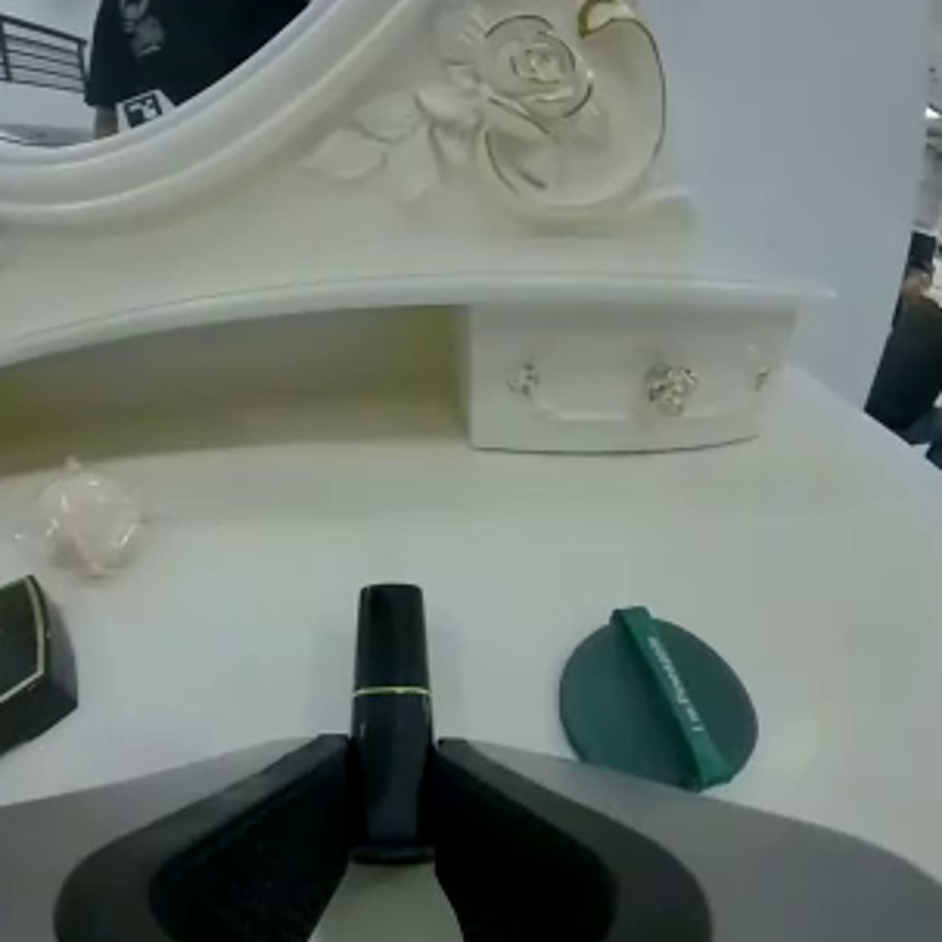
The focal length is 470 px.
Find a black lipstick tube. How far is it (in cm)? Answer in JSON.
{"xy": [390, 654], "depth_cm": 12.5}
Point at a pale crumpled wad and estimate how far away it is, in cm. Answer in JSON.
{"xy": [79, 523], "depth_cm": 16.6}
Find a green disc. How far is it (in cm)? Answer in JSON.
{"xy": [660, 697], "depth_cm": 11.1}
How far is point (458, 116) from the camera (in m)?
0.226
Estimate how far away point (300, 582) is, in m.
0.172
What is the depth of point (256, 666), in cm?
14.2
